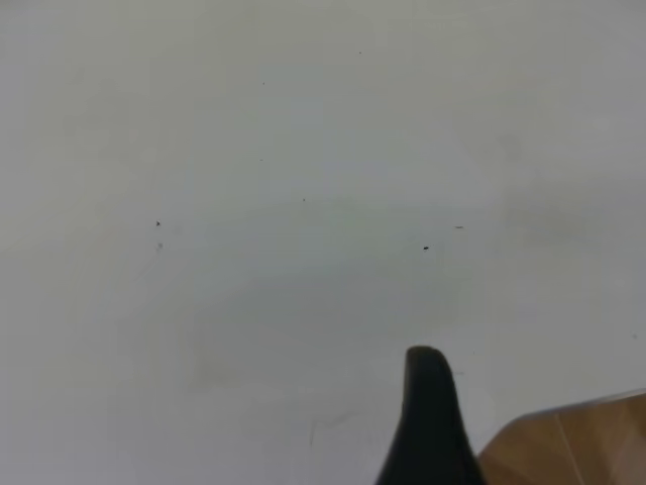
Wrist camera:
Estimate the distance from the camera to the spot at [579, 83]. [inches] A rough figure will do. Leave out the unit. 21
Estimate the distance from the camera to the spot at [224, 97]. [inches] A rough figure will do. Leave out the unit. 21
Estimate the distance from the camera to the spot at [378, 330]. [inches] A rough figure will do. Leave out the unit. 17
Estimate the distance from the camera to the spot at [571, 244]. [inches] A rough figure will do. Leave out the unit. 18
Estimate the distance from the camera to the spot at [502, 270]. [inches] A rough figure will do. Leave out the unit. 18
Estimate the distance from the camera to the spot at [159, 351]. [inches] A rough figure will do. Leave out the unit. 17
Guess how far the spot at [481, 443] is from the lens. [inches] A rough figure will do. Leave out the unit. 16
